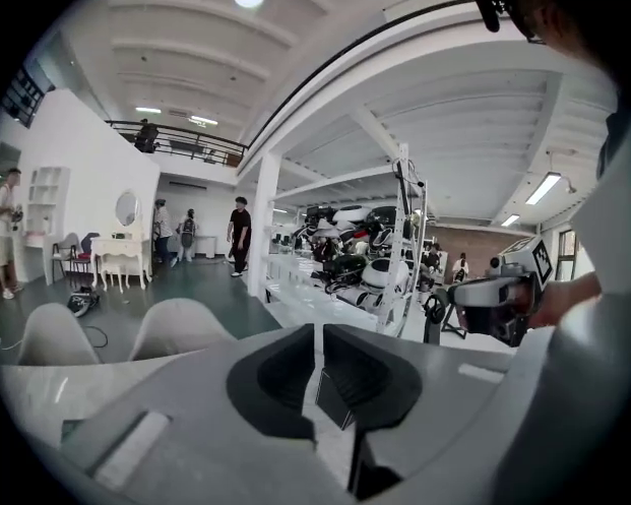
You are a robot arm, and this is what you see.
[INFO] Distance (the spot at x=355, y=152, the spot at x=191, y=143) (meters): 4.68
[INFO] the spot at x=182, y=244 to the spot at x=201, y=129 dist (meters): 5.65
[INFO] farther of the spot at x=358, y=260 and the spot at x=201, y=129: spot at x=201, y=129
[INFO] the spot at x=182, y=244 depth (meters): 3.51
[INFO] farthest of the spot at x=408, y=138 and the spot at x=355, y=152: spot at x=355, y=152
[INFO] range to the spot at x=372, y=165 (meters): 2.65
